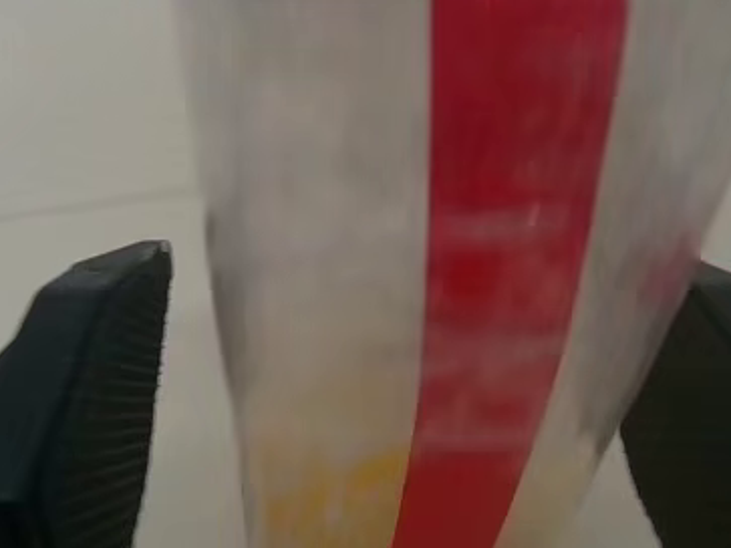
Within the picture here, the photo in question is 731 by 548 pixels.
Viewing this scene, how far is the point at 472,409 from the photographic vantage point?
67mm

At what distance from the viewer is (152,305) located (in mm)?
88

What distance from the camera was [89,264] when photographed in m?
0.09

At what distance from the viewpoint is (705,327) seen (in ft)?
0.25

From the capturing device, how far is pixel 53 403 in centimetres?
6.3

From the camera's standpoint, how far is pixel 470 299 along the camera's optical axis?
6.2 centimetres

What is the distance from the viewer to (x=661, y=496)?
0.270ft

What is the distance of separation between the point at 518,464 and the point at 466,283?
2.1cm

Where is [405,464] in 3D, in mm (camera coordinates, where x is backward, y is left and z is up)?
(-72, -3, -17)

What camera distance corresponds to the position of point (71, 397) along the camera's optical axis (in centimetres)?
6.4

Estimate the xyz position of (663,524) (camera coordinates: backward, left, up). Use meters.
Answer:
(-0.082, -0.029, -0.025)

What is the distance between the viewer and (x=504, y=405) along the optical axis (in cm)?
6.6

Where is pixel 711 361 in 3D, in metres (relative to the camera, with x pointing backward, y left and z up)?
(-0.076, -0.032, -0.008)
